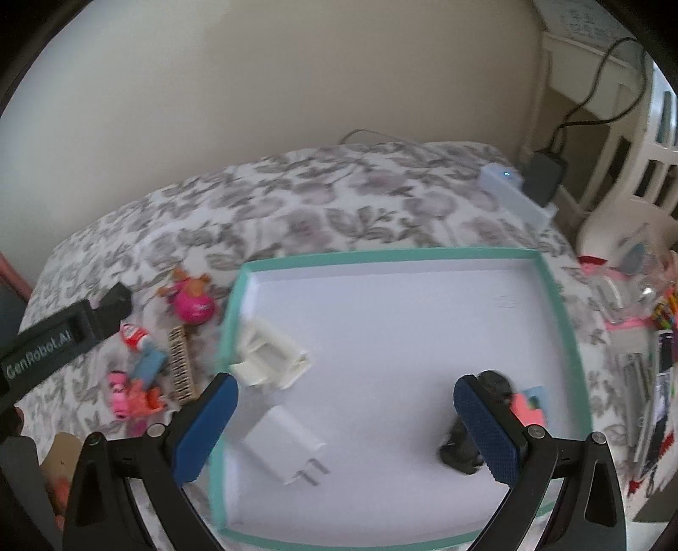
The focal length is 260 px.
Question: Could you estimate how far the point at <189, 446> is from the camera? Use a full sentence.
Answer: The depth of the point at <189, 446> is 6.2 centimeters.

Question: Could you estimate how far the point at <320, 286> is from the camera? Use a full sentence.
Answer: The depth of the point at <320, 286> is 24.1 centimeters.

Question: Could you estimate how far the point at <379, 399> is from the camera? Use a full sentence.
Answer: The depth of the point at <379, 399> is 18.4 centimeters.

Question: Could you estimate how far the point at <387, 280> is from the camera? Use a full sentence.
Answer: The depth of the point at <387, 280> is 23.7 centimeters.

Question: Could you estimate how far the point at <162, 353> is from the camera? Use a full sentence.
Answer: The depth of the point at <162, 353> is 20.6 centimeters.

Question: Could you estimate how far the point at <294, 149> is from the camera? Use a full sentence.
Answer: The depth of the point at <294, 149> is 41.7 centimeters.

